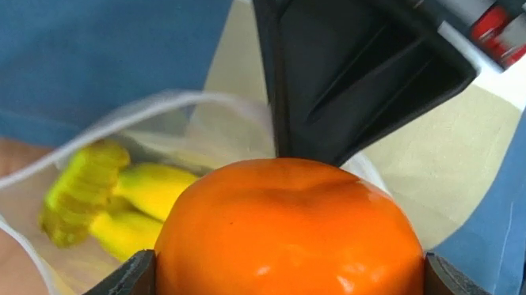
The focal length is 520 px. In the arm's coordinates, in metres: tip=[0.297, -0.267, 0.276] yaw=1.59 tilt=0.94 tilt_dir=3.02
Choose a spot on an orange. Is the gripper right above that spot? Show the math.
Orange: pixel (291, 254)
Going straight down, the gripper lands at: (294, 270)
Error right in the picture ≈ -0.006 m
Error up in the picture ≈ 0.006 m
Picture right, in the arm's axes = (cos(yaw), sin(yaw)) = (cos(1.59), sin(1.59)) = (-0.019, 1.000)
Picture up, in the arm's axes = (-sin(yaw), cos(yaw)) = (-1.000, -0.019)
Move = error right × picture right + error up × picture up = -0.006 × (-0.019, 1.000) + 0.006 × (-1.000, -0.019) = (-0.006, -0.006) m
New position = tip + move = (0.297, -0.267) + (-0.006, -0.006) = (0.291, -0.273) m
Length of the move = √((-0.006)² + (-0.006)²) = 0.008 m
Lined up (within 0.02 m)? 0.008 < 0.02, so yes
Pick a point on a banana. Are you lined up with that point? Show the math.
Banana: pixel (126, 230)
Going straight down, the gripper lands at: (294, 270)
Error right in the picture ≈ -0.070 m
Error up in the picture ≈ 0.011 m
Picture right, in the arm's axes = (cos(yaw), sin(yaw)) = (cos(1.59), sin(1.59)) = (-0.019, 1.000)
Picture up, in the arm's axes = (-sin(yaw), cos(yaw)) = (-1.000, -0.019)
Move = error right × picture right + error up × picture up = -0.070 × (-0.019, 1.000) + 0.011 × (-1.000, -0.019) = (-0.010, -0.070) m
New position = tip + move = (0.297, -0.267) + (-0.010, -0.070) = (0.287, -0.337) m
Length of the move = √((-0.010)² + (-0.070)²) = 0.071 m
Lined up (within 0.02 m)? 0.071 ≥ 0.02, so no
